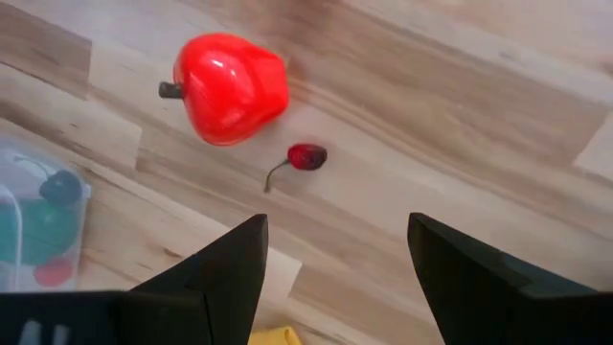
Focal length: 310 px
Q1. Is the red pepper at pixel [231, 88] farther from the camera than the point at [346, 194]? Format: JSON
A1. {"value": false}

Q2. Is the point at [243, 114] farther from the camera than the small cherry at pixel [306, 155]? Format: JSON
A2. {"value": false}

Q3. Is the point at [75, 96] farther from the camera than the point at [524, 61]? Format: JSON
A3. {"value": true}

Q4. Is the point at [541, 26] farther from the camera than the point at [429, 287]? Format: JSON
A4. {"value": true}

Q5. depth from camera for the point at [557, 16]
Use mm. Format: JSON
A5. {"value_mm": 154}

